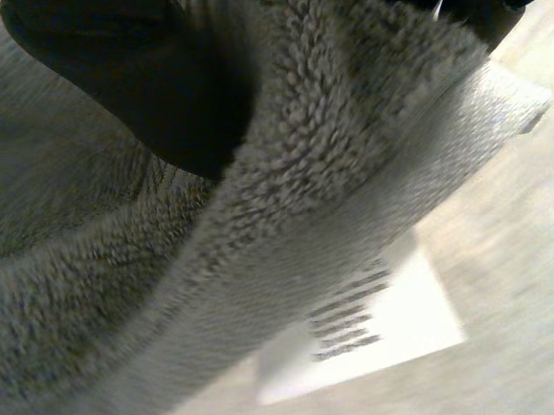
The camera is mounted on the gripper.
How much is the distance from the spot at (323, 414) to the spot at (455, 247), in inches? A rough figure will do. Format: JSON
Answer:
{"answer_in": 12}
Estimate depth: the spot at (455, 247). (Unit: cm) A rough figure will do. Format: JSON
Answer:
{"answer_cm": 55}
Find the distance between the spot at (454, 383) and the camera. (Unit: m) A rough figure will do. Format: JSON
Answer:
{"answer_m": 0.49}
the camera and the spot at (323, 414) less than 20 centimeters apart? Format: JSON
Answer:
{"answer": false}
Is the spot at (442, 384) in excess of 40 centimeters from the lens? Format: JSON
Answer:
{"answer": true}
